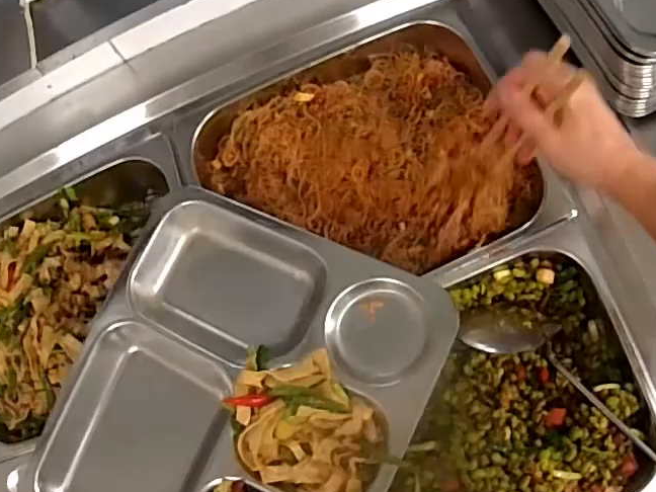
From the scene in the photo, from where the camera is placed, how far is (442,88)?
2.087 ft

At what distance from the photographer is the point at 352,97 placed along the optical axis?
630 mm

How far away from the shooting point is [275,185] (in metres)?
0.589

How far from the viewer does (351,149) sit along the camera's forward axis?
0.585 m

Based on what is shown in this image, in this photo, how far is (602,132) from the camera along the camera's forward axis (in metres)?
0.387

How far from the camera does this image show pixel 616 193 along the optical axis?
0.386 metres

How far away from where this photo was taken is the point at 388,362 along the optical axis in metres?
0.448

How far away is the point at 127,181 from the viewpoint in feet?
2.279
